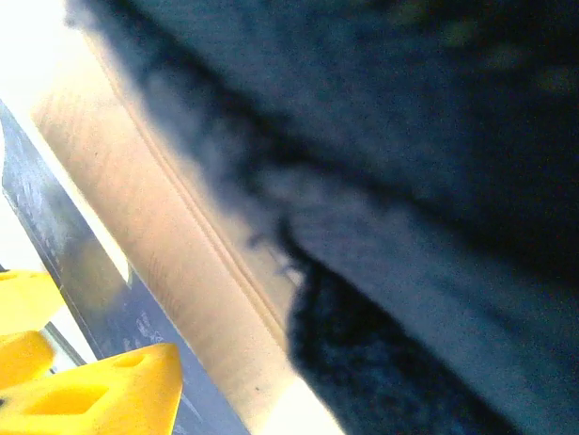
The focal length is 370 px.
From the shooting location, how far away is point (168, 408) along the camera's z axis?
86mm

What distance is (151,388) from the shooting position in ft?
0.25

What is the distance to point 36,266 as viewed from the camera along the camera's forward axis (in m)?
0.21

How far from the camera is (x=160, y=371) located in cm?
8.1

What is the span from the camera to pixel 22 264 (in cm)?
22.6

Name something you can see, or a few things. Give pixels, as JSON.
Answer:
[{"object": "tan strip", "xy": [162, 237]}]

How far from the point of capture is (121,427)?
6.4 centimetres
